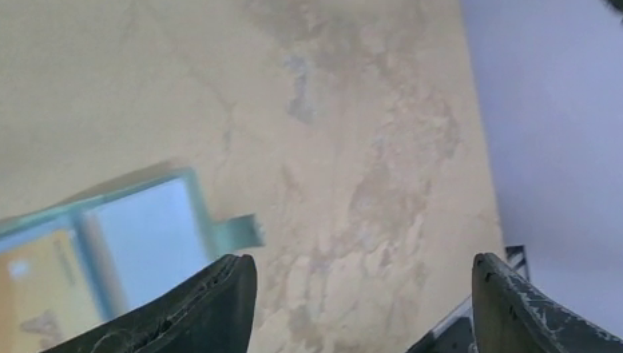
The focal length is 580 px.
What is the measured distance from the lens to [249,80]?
1.420ft

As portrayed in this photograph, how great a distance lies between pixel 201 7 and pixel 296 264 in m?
0.199

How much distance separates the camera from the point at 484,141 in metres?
0.743

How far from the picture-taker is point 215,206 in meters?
0.400

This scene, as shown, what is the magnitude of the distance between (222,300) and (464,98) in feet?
2.089

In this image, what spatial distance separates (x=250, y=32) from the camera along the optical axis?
43.9 cm

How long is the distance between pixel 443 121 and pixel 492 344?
0.566 meters

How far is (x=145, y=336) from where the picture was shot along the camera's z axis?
9.2cm

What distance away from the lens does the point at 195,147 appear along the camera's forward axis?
0.392 meters

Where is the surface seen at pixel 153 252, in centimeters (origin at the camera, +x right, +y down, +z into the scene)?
(-8.9, 4.3, 34.4)

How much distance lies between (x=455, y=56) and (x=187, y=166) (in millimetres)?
434

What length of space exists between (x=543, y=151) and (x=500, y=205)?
0.325 feet

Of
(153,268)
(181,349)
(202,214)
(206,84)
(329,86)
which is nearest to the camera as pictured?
(181,349)

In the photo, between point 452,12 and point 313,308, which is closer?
point 313,308

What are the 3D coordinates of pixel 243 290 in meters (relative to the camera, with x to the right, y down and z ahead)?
(-0.015, 0.027, 0.138)

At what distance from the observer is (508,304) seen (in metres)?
0.102

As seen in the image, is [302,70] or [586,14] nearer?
[302,70]

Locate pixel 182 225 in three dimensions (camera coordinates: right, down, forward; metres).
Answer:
(-0.075, 0.029, 0.357)

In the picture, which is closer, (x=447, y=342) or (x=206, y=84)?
(x=206, y=84)

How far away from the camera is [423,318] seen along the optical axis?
0.581 metres

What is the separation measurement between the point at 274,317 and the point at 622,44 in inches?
20.02

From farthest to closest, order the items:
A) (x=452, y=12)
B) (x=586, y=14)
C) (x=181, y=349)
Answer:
1. (x=452, y=12)
2. (x=586, y=14)
3. (x=181, y=349)

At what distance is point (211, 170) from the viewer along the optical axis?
0.399m
